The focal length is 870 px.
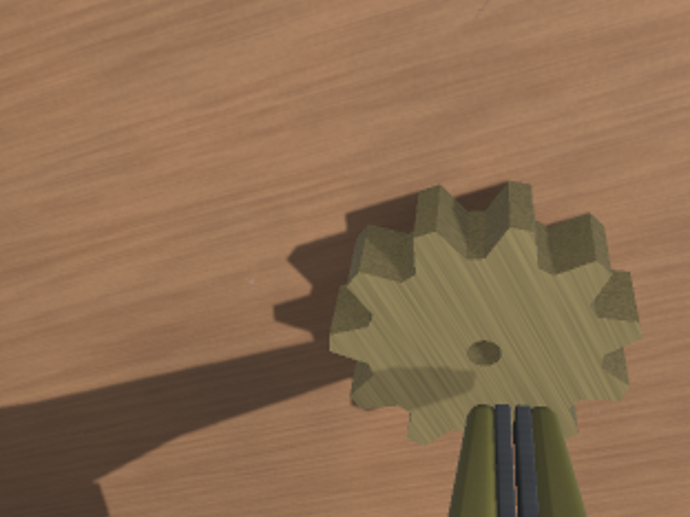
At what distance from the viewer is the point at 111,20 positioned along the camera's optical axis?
12.9 centimetres

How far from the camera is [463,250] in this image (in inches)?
5.12

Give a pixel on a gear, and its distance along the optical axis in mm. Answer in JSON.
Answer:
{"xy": [492, 301], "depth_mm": 133}

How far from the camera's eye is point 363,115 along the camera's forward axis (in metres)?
0.132

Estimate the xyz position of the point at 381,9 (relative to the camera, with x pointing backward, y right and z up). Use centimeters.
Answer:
(-12.1, 0.5, 3.4)

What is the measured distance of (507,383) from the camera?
14.4 cm

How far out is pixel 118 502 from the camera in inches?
7.84

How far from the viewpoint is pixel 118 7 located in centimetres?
12.7

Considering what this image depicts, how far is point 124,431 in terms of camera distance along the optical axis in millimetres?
184

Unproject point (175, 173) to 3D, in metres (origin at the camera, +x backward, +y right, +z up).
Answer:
(-0.143, -0.027, 0.013)

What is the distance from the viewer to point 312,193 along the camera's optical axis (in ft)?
0.464
